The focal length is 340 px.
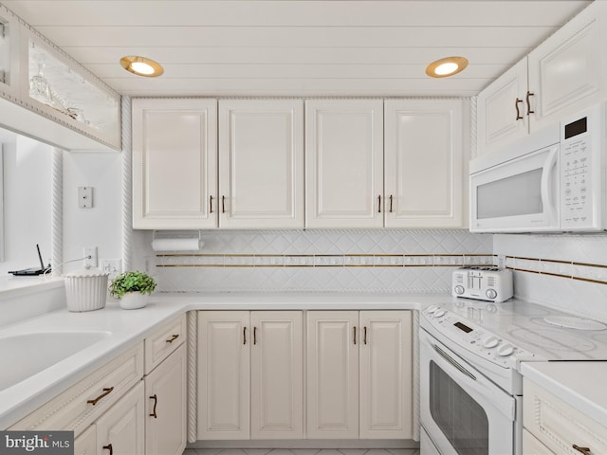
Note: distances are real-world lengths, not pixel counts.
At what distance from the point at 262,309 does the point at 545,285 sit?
5.18ft

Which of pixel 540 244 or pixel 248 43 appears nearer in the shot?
pixel 248 43

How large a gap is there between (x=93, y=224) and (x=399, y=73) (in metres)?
2.01

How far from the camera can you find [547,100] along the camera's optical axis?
1.46 meters

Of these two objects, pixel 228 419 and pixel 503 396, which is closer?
pixel 503 396

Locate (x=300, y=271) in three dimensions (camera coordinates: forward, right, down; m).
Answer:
(2.42, -0.02, 0.32)

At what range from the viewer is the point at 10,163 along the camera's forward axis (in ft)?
6.48

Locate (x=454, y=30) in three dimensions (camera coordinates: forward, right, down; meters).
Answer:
(1.43, 0.64, -0.83)

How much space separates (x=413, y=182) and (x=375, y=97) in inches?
22.9

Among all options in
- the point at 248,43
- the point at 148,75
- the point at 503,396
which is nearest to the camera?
the point at 503,396

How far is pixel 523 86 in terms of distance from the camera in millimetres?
1617

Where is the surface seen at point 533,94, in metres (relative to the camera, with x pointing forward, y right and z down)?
(1.55, 1.05, -0.61)

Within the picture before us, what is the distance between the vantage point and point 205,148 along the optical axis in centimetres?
211

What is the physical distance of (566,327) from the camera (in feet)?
4.67

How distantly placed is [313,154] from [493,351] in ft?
4.59

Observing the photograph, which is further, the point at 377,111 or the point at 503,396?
the point at 377,111

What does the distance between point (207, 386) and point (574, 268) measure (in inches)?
80.8

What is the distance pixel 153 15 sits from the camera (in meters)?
1.34

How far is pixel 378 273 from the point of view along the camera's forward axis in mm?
2408

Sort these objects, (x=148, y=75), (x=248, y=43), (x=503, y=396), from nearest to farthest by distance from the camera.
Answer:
(x=503, y=396) → (x=248, y=43) → (x=148, y=75)

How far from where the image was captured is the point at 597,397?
84 cm

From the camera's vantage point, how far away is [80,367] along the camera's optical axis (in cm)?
100

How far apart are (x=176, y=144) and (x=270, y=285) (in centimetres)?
113
